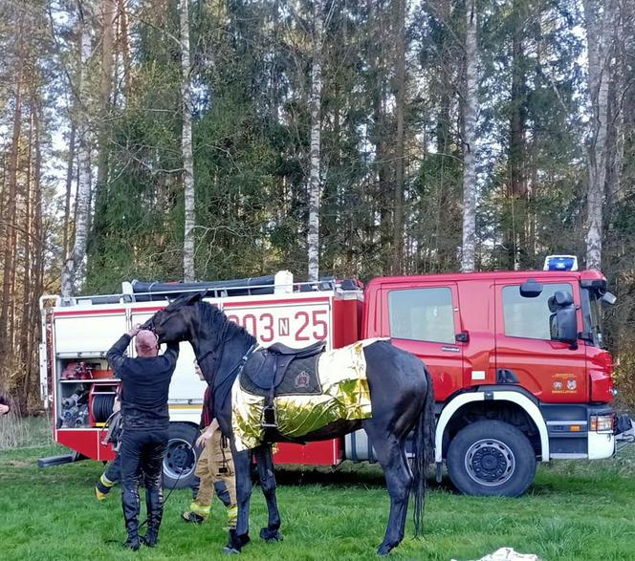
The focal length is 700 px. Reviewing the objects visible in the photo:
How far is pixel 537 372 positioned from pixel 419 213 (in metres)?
11.8

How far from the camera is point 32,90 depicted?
851 inches

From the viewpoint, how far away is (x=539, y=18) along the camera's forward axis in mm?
19672

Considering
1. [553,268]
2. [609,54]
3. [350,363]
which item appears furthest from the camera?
[609,54]

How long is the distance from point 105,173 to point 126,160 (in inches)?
52.4

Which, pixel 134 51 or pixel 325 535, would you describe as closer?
pixel 325 535

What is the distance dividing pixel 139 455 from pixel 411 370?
2.40m

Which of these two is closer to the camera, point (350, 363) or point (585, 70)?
point (350, 363)

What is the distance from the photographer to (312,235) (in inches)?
626

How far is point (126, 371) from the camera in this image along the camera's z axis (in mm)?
5953

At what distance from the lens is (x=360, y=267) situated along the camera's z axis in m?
19.8

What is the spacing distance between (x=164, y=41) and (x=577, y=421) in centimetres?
1424

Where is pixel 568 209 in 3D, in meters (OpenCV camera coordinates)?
(6.59, -1.86, 18.44)

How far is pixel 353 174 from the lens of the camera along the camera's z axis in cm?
1916

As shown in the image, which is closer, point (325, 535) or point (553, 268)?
point (325, 535)

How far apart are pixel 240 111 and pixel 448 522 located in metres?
14.2

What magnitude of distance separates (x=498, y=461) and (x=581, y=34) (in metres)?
15.6

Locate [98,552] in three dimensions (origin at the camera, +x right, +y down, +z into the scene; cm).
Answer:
(-175, 218, 562)

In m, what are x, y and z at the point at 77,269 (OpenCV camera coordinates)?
(-5.98, -0.29, 17.53)

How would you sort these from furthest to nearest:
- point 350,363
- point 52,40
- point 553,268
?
point 52,40 → point 553,268 → point 350,363

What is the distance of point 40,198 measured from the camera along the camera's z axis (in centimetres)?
2514

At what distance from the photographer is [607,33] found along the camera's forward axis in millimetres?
15602

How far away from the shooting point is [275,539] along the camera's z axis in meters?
5.92
